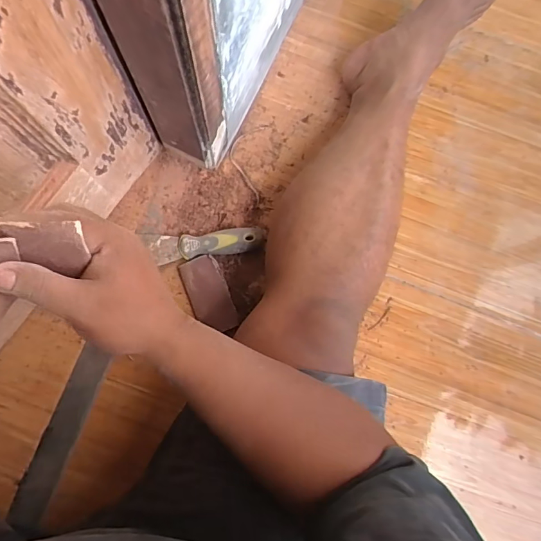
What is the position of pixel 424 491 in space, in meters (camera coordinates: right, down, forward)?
(0.113, 0.163, 0.318)

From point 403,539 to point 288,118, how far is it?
511 mm

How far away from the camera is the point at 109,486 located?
0.539 m

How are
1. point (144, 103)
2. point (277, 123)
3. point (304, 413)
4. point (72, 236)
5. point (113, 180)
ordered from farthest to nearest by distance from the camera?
point (277, 123) > point (113, 180) > point (144, 103) > point (304, 413) > point (72, 236)

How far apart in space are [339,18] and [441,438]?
603 mm

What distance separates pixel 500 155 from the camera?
2.003 feet

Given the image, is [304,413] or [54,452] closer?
[304,413]

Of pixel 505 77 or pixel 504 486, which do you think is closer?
pixel 504 486

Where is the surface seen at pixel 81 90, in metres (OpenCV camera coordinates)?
(-0.165, -0.157, 0.377)

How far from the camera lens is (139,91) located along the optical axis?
0.441 meters

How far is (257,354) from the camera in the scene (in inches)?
14.22

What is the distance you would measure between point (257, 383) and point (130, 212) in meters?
0.323

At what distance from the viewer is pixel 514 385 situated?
21.99 inches

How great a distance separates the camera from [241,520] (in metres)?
0.373

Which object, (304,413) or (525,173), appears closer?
(304,413)

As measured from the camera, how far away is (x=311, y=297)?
450 mm

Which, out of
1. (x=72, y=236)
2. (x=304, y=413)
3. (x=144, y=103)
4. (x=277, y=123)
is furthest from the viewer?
(x=277, y=123)

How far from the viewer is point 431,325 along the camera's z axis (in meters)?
0.577

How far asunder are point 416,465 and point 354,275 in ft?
0.644

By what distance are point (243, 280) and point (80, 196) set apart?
218mm

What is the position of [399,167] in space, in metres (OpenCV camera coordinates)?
(0.157, -0.126, 0.528)

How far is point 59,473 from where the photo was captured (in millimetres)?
518

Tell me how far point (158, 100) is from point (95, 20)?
107 millimetres
